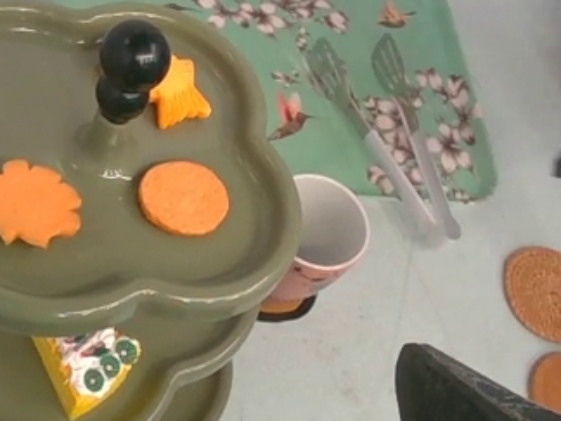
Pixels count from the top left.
open gripper how much for the round orange pastry at (182, 189)?
a: 9.3 cm
b: 20.3 cm
c: 4.3 cm
d: 44.2 cm

c

How long would a straight line from the pinkish cup at (335, 220) to the yellow-orange pastry at (90, 359) be?
a: 11.8 cm
b: 26.0 cm

b

How far is the yellow-orange pastry at (90, 359) from where the picture was taken?
a: 65.7 cm
b: 39.1 cm

b

Which of the two, the round orange pastry at (182, 189) or the pinkish cup at (335, 220), is further from the camera?
a: the pinkish cup
b: the round orange pastry

a

Estimate how far from the lens the black-rimmed orange coaster at (290, 312) is.
a: 36.4 cm
b: 20.8 cm
c: 63.5 cm
d: 11.9 cm

c

